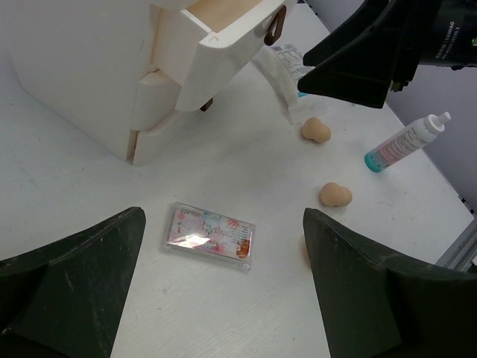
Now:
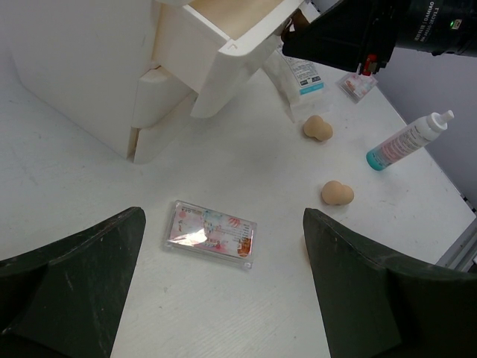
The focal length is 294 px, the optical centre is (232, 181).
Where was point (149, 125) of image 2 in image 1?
[148, 128]
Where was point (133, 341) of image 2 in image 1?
[132, 342]
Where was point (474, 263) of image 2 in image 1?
[472, 264]
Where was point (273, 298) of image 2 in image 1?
[272, 299]
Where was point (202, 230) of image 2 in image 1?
[201, 231]
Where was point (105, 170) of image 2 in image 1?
[104, 172]
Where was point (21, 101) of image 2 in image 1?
[21, 104]
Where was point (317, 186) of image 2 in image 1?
[316, 188]
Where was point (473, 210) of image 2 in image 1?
[471, 211]
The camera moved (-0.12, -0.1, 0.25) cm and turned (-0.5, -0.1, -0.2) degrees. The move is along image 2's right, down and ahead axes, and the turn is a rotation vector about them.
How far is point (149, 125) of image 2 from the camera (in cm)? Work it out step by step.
In image 1: (148, 128)
Lens distortion: small
Without the rotation = (148, 128) rotated by (0.5, 0.1, 0.2) degrees = (149, 125)
Disparity in x = 149 - 149 = 0 px, too small to triangulate
Estimated depth ~ 31.8 cm
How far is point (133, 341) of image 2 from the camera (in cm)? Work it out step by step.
In image 1: (132, 342)
Lens distortion: small
Without the rotation = (132, 342) rotated by (0.5, 0.1, 0.2) degrees = (132, 338)
Disparity in y = 338 - 341 = -3 px, too small to triangulate
Estimated depth ~ 30.5 cm
